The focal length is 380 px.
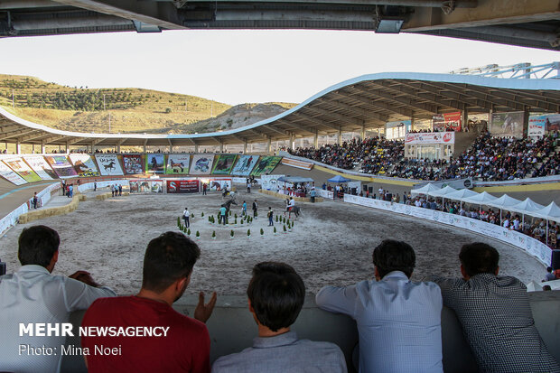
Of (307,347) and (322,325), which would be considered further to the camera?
(322,325)

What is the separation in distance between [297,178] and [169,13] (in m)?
30.2

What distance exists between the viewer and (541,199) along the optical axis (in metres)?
22.5

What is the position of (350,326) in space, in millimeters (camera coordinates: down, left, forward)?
(1037, -525, 2816)

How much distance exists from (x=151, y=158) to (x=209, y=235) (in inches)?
1678

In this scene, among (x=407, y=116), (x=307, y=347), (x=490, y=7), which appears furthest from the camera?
(x=407, y=116)

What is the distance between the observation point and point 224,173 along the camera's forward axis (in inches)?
2331

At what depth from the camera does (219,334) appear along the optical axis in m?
2.80

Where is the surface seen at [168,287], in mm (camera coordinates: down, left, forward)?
(591, 651, 2219)

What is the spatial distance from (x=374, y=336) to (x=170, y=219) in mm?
22821

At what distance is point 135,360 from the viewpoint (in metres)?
2.01

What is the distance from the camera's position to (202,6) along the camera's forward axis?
839 cm

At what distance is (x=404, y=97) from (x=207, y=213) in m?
24.9

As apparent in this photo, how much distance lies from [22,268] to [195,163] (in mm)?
58886

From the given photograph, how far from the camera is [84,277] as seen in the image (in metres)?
2.97

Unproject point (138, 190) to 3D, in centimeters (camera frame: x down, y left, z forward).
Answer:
(38, 1480, 3978)

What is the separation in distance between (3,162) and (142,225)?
33841mm

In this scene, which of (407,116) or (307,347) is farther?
(407,116)

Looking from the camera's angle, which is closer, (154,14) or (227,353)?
(227,353)

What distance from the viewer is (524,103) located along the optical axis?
32.6 meters

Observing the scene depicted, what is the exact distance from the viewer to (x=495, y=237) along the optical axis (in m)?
19.0

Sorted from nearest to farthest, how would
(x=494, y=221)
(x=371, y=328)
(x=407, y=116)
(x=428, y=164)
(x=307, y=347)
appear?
(x=307, y=347) → (x=371, y=328) → (x=494, y=221) → (x=428, y=164) → (x=407, y=116)

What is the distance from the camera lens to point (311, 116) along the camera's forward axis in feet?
173
